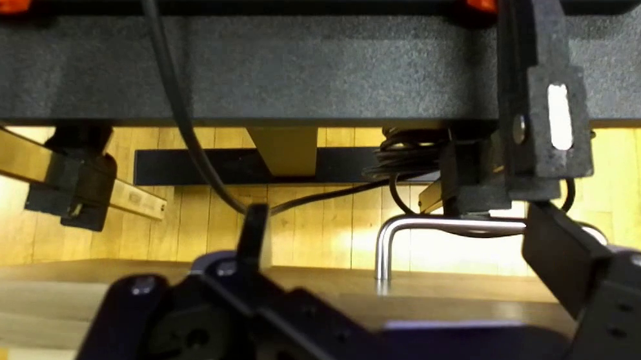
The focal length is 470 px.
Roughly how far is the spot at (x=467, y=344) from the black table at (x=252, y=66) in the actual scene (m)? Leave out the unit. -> 0.125
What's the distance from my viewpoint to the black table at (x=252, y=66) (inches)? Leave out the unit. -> 7.0
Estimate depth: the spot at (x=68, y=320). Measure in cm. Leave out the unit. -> 14.5
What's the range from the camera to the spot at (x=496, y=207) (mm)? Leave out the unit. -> 203
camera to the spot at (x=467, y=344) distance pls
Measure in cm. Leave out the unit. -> 9.4
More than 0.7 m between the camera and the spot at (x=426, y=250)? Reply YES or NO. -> YES.
